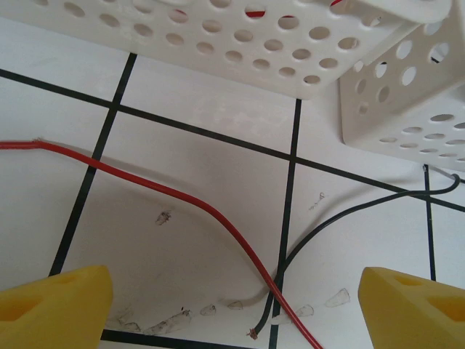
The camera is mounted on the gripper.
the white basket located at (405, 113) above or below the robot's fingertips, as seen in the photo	above
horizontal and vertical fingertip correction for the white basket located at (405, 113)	7.9 centimeters right / 4.0 centimeters up
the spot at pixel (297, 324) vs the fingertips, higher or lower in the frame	lower
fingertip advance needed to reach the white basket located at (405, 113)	6.3 centimeters
